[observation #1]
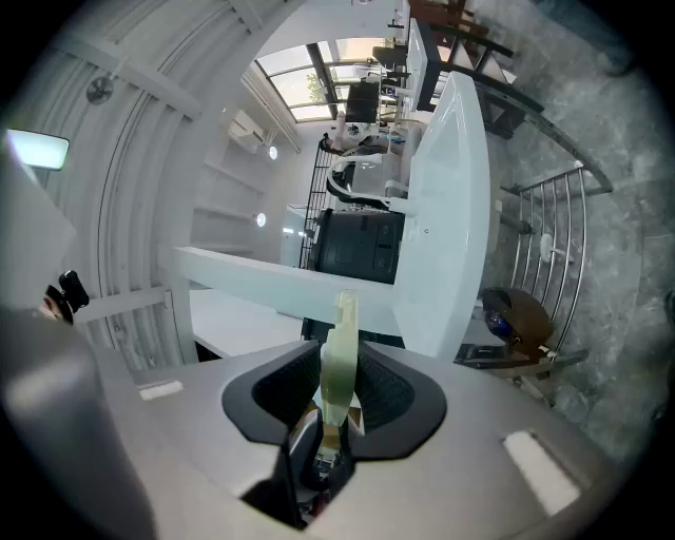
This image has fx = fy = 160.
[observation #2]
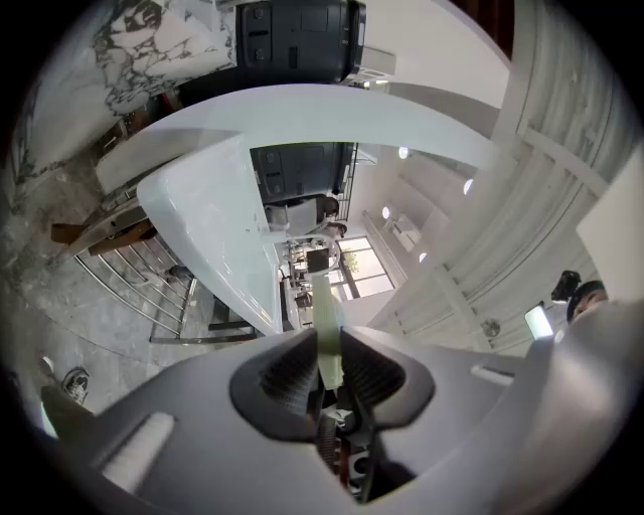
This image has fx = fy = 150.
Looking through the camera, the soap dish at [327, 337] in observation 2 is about 0.107 m away.
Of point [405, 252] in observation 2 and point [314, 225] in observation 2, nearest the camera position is point [314, 225] in observation 2.
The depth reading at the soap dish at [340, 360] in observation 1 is 0.097 m.
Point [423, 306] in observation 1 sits 0.459 m from the camera.
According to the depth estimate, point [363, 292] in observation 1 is 0.739 m from the camera.
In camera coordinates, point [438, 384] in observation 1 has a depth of 0.054 m.
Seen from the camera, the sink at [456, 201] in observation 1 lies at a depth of 0.484 m.
